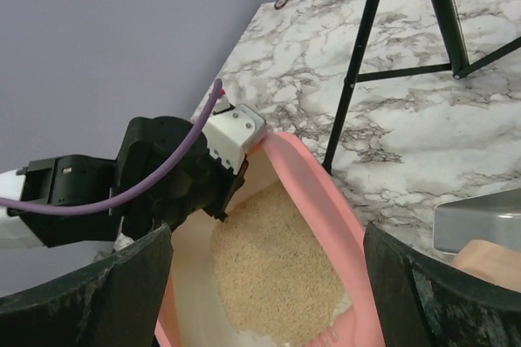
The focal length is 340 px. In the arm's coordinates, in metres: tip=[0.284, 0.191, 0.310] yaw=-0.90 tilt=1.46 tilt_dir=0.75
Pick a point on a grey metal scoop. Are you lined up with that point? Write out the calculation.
Grey metal scoop: at (518, 218)
Where the gripper would land if lowered straight down: (428, 332)
Error right in the image: about 0.116 m
Error up in the image: about 0.099 m
Image right, in the arm's axes = (cos(yaw), sin(yaw)) = (cos(-0.90), sin(-0.90)) = (0.622, -0.783)
Image up, in the arm's axes = (-sin(yaw), cos(yaw)) = (0.783, 0.622)
Move = error right * image right + error up * image up = 0.116 * (0.622, -0.783) + 0.099 * (0.783, 0.622) = (0.150, -0.029) m
New position = tip + move = (0.284, 0.191) + (0.150, -0.029) = (0.434, 0.162) m
Length of the move = sqrt(0.150^2 + (-0.029)^2) = 0.153 m
Lined up (within 0.02 m)? 0.153 >= 0.02, so no
